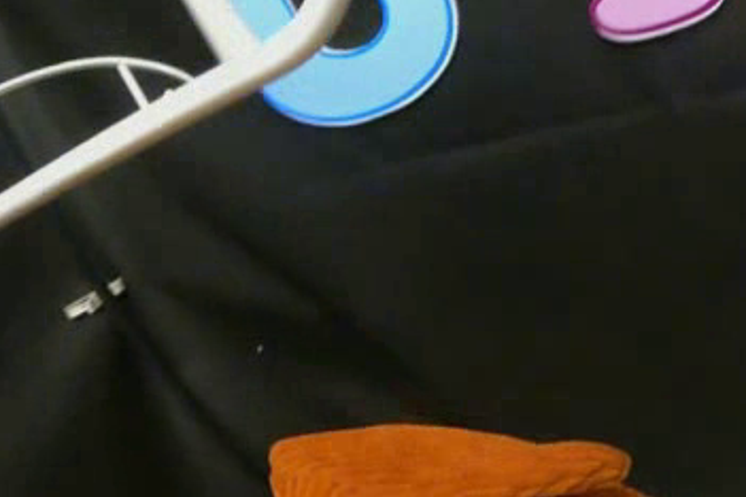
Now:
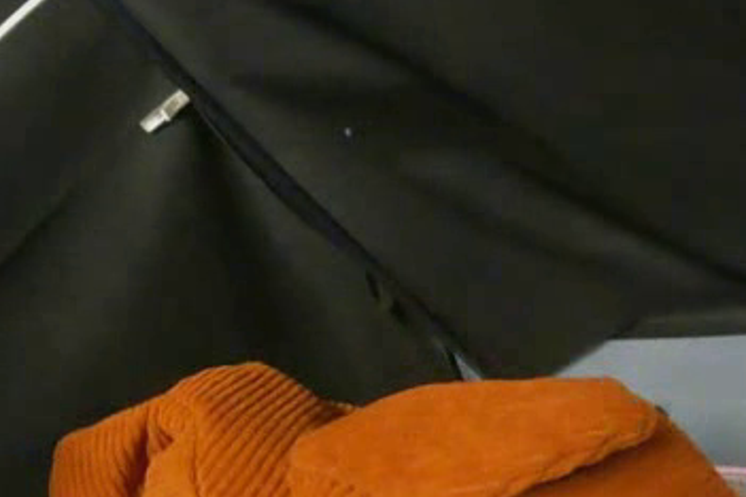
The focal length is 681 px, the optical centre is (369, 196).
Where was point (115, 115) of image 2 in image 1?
[41, 296]
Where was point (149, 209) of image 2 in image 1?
[62, 386]
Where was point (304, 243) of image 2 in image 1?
[202, 441]
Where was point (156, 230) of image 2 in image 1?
[62, 409]
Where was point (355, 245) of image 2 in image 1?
[250, 451]
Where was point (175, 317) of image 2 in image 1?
[68, 491]
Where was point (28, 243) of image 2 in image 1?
out of view
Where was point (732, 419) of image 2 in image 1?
out of view
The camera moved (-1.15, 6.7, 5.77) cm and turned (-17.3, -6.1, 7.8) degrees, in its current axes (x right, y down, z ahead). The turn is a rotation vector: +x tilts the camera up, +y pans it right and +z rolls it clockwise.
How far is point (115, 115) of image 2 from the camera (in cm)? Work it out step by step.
Match in image 1: (41, 296)
Lens distortion: too large to triangulate
Estimated depth ≈ 92.0 cm
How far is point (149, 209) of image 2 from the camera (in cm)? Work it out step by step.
Match in image 1: (62, 386)
Lens distortion: too large to triangulate
Estimated depth ≈ 96.9 cm
